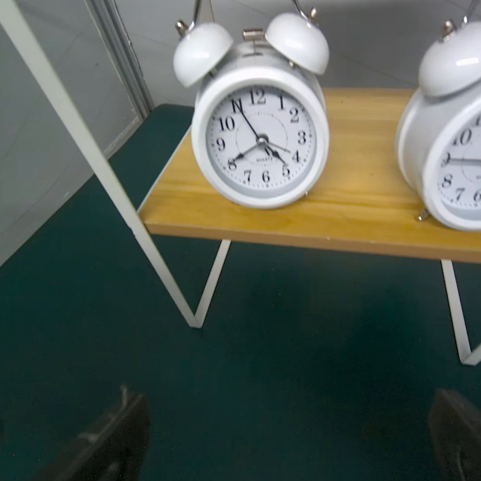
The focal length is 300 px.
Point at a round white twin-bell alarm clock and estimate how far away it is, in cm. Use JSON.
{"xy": [258, 122], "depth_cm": 17.8}
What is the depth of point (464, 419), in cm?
7.3
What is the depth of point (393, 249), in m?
0.198
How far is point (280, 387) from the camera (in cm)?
30.5
